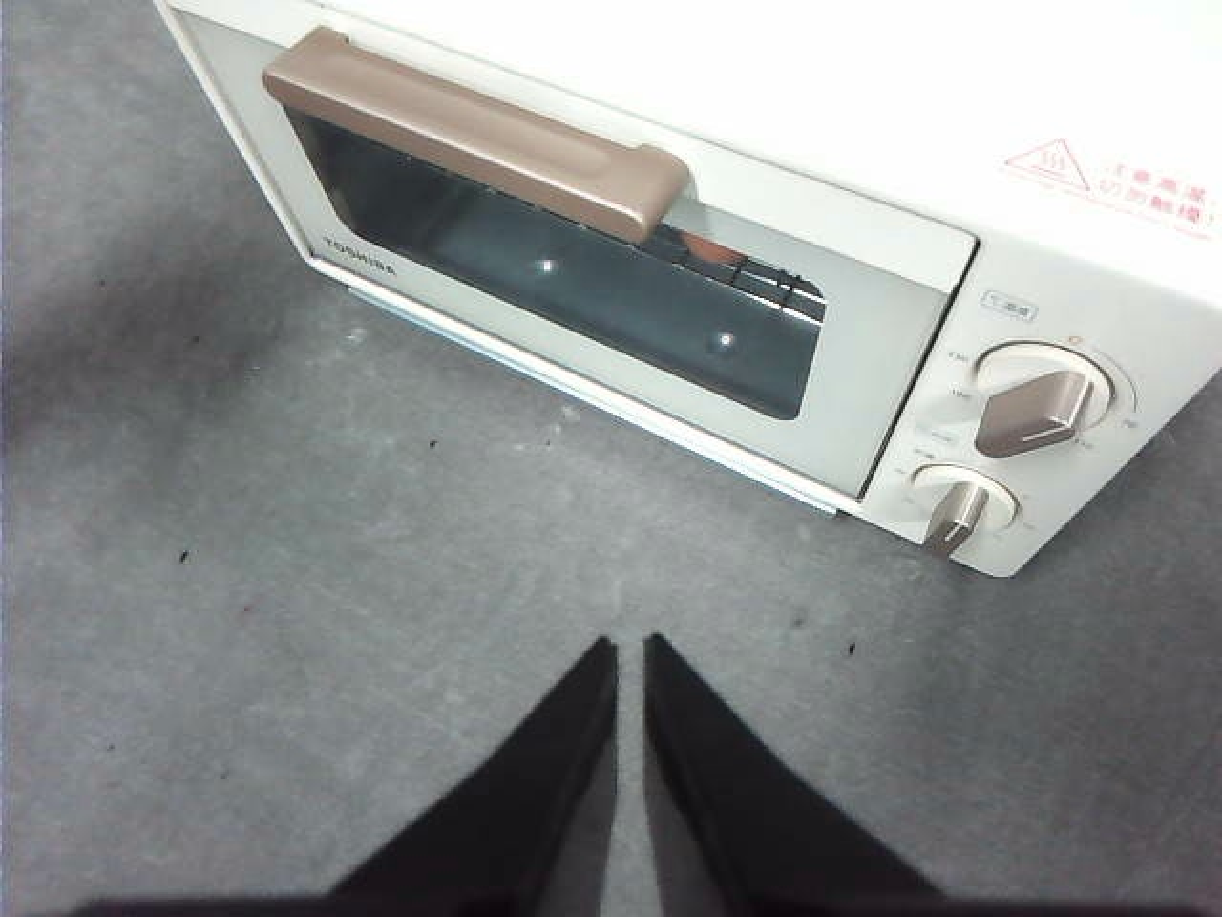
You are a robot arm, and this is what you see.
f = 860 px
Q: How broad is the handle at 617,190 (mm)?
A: 24 millimetres.
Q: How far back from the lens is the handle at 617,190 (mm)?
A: 238 millimetres.
